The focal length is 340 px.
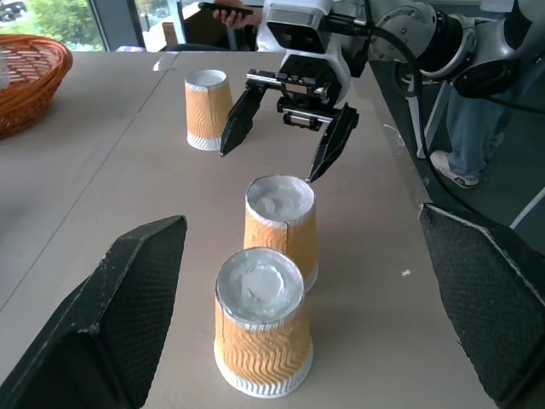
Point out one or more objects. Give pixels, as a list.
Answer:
- person [467,128]

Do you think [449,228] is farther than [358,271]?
No

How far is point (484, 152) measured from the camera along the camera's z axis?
1.464 m

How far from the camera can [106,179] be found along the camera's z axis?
0.392 m

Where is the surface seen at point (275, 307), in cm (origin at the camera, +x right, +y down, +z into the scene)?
(0.1, 5.5, 18.1)

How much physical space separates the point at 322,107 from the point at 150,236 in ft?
0.768

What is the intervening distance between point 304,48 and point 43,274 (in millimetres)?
298

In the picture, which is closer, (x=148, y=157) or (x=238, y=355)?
(x=238, y=355)

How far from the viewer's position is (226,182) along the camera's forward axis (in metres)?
0.382

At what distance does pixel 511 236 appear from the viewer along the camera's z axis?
0.228 feet

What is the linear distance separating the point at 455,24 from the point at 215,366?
374 mm

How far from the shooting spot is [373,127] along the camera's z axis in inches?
18.27

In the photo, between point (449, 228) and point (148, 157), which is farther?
point (148, 157)

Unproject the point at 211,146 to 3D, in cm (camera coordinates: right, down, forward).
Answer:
(-7.9, -7.7, 42.5)

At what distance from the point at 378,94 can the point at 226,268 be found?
1.467 feet

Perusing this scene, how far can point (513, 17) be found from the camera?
1.002 ft

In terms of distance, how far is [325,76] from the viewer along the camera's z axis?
26.4 centimetres

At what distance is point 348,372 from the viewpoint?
231 mm
